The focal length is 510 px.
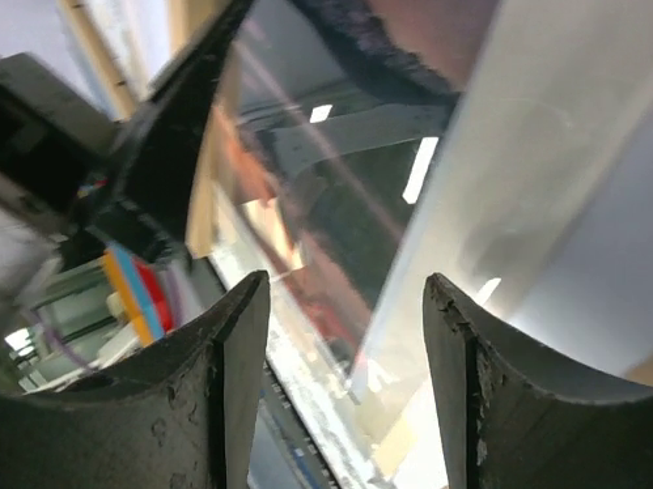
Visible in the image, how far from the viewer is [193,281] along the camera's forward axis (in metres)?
0.59

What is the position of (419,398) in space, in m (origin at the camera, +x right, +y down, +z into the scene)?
(0.040, 0.066, 0.221)

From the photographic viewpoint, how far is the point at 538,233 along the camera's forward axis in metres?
0.12

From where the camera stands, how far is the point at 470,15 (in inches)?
4.55

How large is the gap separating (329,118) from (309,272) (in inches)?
4.13

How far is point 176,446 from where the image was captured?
0.235ft

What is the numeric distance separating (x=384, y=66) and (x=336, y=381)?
0.21m

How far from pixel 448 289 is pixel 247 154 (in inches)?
7.21

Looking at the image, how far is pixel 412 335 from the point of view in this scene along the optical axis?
8.03 inches

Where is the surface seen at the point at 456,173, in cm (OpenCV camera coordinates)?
(3.7, -2.0, 14.2)

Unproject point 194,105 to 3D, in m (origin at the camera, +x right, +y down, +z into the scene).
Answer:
(-0.040, -0.042, 0.155)

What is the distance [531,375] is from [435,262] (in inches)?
3.69

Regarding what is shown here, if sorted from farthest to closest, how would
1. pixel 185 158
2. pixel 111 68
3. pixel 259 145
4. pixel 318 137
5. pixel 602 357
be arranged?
pixel 111 68, pixel 259 145, pixel 318 137, pixel 185 158, pixel 602 357

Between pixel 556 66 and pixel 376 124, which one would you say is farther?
pixel 376 124

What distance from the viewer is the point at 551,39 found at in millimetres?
101

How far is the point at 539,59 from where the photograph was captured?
105 millimetres

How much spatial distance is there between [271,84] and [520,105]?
134 mm

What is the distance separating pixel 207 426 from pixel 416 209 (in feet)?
0.33

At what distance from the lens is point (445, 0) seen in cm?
12.0

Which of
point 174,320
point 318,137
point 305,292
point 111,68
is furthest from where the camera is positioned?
point 174,320

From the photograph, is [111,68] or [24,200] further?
[111,68]

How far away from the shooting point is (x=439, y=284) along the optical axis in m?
0.13

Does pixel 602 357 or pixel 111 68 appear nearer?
pixel 602 357
